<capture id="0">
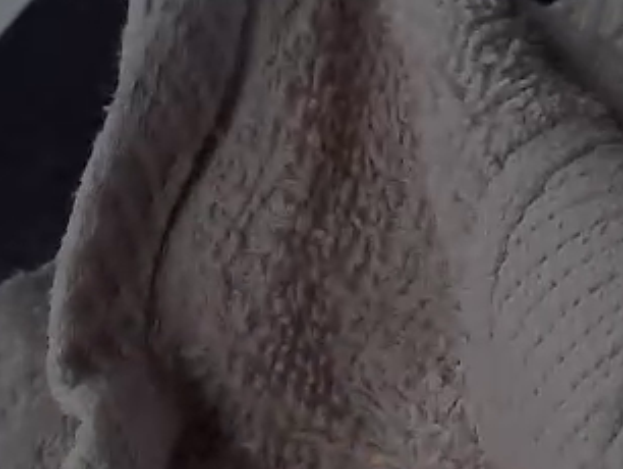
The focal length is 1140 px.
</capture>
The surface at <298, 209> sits 144 millimeters from the camera.
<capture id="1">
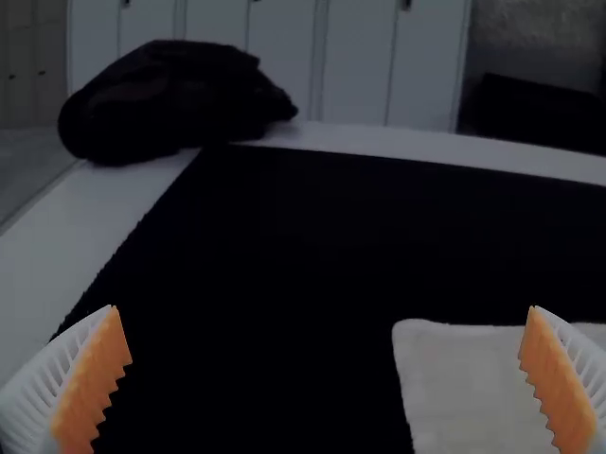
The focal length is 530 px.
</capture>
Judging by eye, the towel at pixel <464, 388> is 384 millimeters from the camera.
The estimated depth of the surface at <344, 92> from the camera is 3478 millimeters.
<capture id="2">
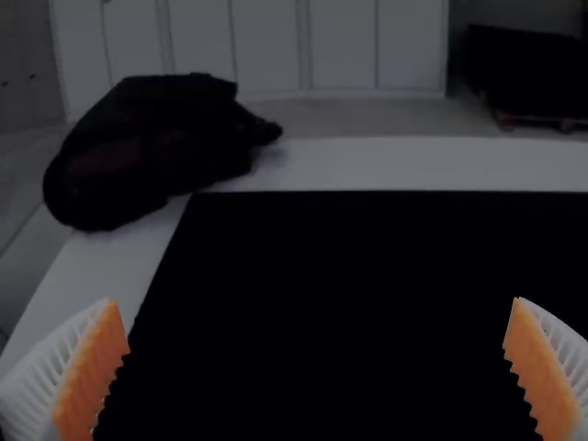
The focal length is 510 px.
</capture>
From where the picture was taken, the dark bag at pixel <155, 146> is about 762 millimeters away.
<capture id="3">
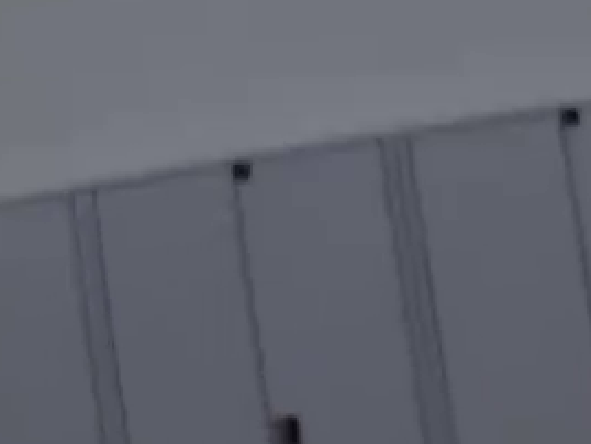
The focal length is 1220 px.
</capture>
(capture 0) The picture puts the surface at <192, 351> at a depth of 143 millimeters.
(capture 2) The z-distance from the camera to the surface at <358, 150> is 1021 millimeters.
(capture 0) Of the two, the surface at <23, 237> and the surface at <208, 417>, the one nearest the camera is the surface at <208, 417>.
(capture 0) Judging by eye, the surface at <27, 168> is 315 millimeters from the camera.
